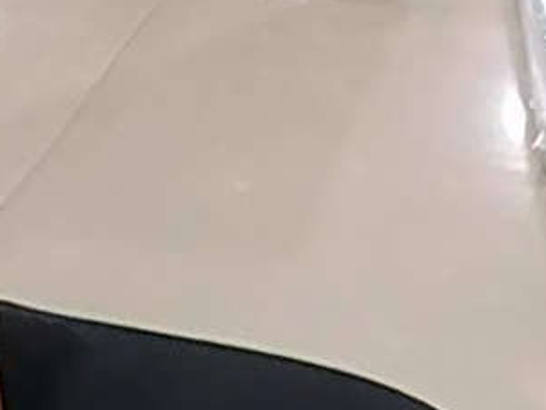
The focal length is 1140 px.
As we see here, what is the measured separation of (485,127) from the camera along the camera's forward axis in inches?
33.68

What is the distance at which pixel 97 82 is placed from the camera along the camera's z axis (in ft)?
3.203

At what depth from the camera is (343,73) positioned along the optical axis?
963mm

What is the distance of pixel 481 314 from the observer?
2.337ft

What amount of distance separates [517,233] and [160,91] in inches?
14.46

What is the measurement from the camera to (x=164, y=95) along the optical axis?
97.4 centimetres

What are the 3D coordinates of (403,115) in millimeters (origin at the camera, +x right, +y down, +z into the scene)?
(106, -73, 916)

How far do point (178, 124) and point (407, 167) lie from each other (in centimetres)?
20.1

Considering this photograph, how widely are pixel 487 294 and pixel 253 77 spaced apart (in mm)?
355

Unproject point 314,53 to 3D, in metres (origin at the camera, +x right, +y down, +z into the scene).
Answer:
(0.036, -0.131, 0.981)

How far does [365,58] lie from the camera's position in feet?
3.136

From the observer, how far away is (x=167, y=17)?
39.36 inches

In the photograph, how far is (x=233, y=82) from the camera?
3.236 feet

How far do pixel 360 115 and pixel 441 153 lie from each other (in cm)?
9.5

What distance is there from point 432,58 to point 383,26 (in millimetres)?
60

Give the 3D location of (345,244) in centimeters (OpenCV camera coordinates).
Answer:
(5.5, 2.9, 85.1)

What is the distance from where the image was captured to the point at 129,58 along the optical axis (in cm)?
98.8
